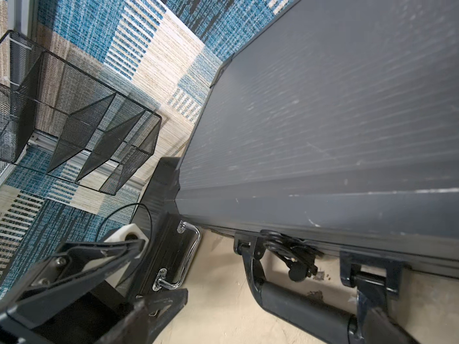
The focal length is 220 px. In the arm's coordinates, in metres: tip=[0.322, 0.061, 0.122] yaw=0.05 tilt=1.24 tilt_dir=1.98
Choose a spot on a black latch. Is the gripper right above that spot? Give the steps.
Black latch: pixel (290, 251)
Spot straight below the gripper: (360, 339)
Gap right in the picture: about -0.019 m
Gap up in the picture: about 0.050 m
Picture right, in the arm's axes = (cos(yaw), sin(yaw)) = (cos(0.05), sin(0.05)) = (0.999, 0.050)
Picture up, in the arm's axes = (-sin(yaw), cos(yaw)) = (-0.050, 0.999)
Move = gap right * picture right + gap up * picture up = -0.019 * (0.999, 0.050) + 0.050 * (-0.050, 0.999) = (-0.021, 0.049) m
Goal = tip + move = (0.322, 0.061) + (-0.021, 0.049) = (0.301, 0.110) m
Distance to move = sqrt((-0.021)^2 + 0.049^2) = 0.053 m
Lined up (within 0.02 m)? 0.053 >= 0.02, so no
